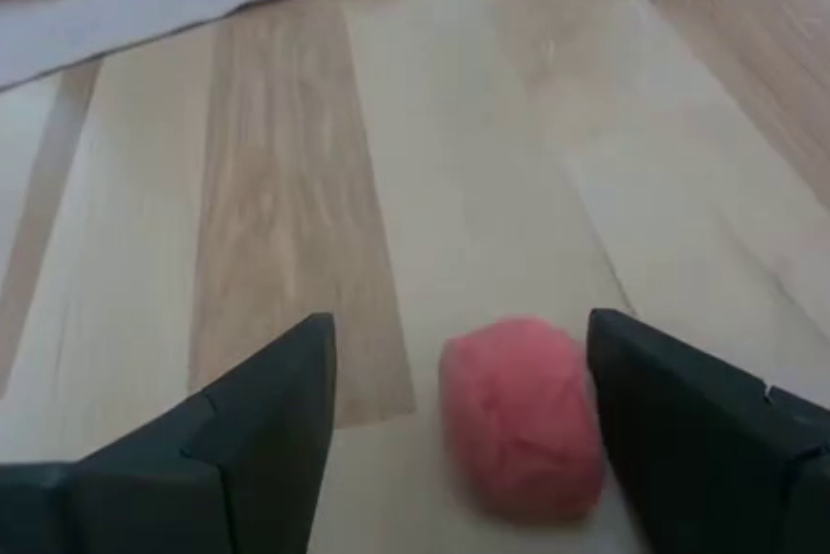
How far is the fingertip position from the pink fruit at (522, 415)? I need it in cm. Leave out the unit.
2.0
